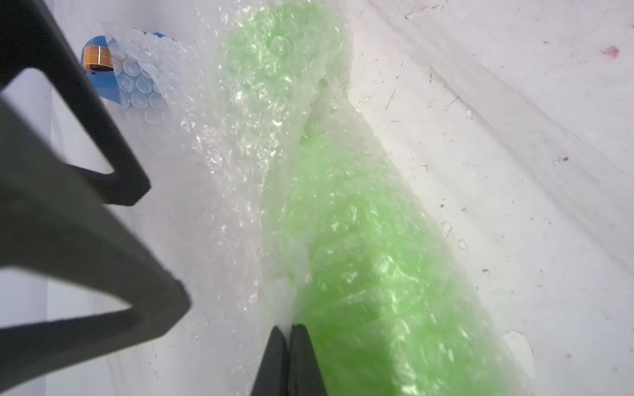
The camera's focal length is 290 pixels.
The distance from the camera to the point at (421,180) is 0.162 metres.
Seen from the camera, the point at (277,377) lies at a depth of 0.073 metres.
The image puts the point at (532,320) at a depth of 0.139 metres.
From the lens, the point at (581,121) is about 0.132 metres away.
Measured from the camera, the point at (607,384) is 0.127 metres away.
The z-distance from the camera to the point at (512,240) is 0.143 metres.
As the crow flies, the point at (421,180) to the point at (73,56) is 0.159 metres.
